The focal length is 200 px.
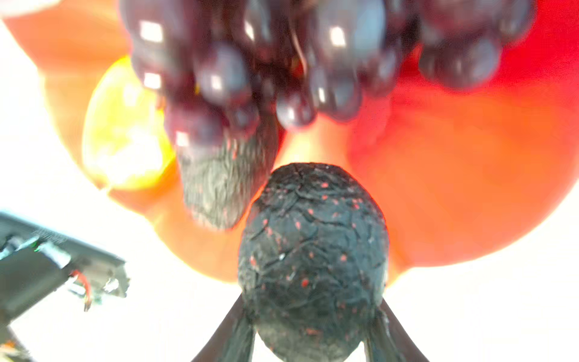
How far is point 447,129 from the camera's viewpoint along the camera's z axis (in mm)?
107

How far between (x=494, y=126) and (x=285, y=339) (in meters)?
0.12

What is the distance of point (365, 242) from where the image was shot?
0.224 feet

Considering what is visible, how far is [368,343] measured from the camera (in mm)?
63

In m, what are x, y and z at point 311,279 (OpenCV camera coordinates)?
(0.003, 0.029, 0.062)

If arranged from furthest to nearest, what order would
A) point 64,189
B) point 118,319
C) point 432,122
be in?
point 118,319
point 64,189
point 432,122

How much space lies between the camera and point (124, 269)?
0.25 m

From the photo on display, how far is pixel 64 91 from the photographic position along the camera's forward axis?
0.11 m

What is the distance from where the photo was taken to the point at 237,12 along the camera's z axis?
0.174 feet

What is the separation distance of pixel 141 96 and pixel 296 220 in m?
0.10

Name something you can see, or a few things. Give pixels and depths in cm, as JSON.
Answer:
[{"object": "avocado", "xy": [312, 250], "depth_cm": 6.3}]

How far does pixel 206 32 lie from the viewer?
53mm

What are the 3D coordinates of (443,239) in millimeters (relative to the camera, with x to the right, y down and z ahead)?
(70, 29, 100)

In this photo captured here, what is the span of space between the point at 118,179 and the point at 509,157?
7.76 inches

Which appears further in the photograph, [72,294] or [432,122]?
[72,294]

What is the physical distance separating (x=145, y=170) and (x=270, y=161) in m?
0.07

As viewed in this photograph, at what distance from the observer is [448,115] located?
0.349 feet

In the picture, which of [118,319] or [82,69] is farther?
[118,319]
